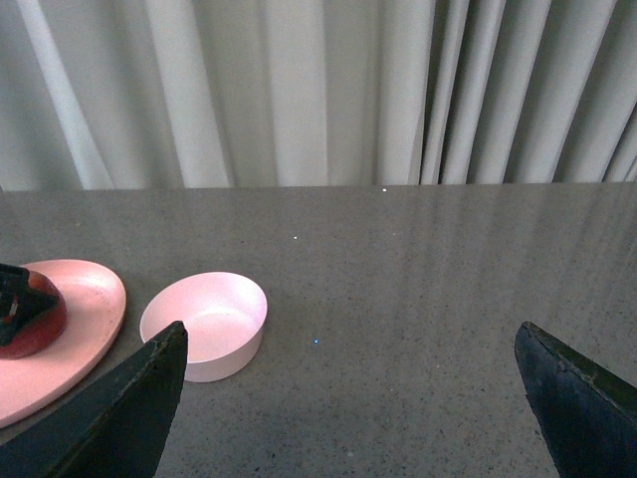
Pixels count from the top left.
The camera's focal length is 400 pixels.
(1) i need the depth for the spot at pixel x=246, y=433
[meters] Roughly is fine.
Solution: 0.32 meters
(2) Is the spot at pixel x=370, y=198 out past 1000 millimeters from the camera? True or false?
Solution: false
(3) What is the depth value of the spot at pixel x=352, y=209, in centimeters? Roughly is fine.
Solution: 66 centimeters
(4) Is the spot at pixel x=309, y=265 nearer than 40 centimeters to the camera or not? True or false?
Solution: false
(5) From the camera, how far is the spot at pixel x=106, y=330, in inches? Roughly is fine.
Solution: 16 inches
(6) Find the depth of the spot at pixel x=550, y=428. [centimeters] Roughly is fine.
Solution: 9 centimeters
